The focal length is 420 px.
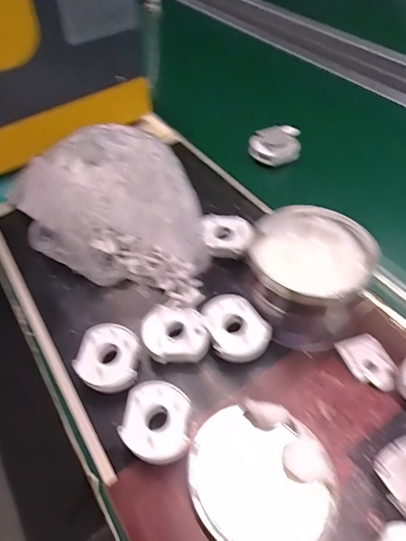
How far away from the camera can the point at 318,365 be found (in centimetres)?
48.1

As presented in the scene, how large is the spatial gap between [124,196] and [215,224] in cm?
12.9

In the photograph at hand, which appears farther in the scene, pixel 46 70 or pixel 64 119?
pixel 64 119

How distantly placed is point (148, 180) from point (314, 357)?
309 millimetres

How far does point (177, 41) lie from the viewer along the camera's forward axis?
829 mm

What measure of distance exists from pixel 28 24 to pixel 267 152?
428mm

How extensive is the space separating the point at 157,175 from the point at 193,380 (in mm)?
279

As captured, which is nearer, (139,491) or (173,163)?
(139,491)

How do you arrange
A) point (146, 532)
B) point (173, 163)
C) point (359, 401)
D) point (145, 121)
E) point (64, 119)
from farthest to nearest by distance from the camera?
1. point (145, 121)
2. point (64, 119)
3. point (173, 163)
4. point (359, 401)
5. point (146, 532)

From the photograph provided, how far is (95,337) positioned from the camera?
46.2 centimetres

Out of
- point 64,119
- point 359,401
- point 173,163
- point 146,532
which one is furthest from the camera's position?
point 64,119

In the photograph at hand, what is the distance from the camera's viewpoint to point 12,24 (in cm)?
59.3

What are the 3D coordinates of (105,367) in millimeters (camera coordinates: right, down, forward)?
(-106, 104, 447)

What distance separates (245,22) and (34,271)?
0.672 meters

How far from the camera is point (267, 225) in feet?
1.641

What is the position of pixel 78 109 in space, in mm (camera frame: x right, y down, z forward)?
(-214, -276, 696)

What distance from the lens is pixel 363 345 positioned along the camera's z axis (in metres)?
0.484

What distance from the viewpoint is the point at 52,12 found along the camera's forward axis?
570mm

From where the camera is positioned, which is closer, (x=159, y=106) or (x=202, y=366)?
(x=202, y=366)

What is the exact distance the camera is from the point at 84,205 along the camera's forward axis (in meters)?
0.530

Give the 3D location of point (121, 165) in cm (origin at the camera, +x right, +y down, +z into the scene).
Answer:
(-11.3, -14.4, 56.6)

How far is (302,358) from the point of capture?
19.20 inches

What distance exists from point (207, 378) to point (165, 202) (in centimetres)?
24.4
